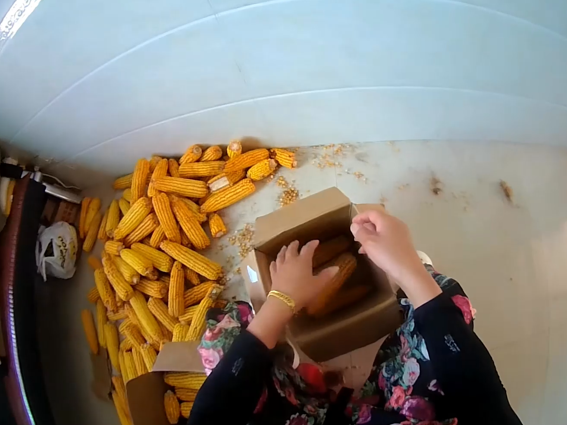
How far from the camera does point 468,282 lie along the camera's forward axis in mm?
702

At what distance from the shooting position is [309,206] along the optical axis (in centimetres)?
56.4

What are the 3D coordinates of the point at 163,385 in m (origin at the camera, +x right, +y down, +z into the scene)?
(-0.361, 0.478, 0.584)

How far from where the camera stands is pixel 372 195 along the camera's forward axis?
2.829 ft

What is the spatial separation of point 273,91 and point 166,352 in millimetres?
752

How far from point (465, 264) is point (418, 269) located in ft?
2.03

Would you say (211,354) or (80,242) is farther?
(80,242)

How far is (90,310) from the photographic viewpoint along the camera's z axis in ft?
3.03

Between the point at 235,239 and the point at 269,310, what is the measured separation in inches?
22.38

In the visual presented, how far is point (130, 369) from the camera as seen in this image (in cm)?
79.7

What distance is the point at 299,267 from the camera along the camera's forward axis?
405 mm

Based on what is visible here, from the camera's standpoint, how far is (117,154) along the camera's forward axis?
0.89 meters

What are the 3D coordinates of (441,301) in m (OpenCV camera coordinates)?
(0.200, 0.115, 0.286)

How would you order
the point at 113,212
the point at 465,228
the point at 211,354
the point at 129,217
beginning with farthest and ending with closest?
the point at 113,212, the point at 129,217, the point at 465,228, the point at 211,354

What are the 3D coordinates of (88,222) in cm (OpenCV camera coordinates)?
(-96.9, 3.7, 105.5)

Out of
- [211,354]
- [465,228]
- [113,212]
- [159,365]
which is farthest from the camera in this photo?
[113,212]

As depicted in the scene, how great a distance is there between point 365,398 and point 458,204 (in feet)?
2.23

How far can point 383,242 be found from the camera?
326 millimetres

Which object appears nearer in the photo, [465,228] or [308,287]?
[308,287]

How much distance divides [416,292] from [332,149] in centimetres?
70.4

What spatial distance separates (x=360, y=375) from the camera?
2.237ft

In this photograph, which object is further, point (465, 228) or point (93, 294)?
point (93, 294)

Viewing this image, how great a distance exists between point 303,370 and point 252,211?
21.19 inches
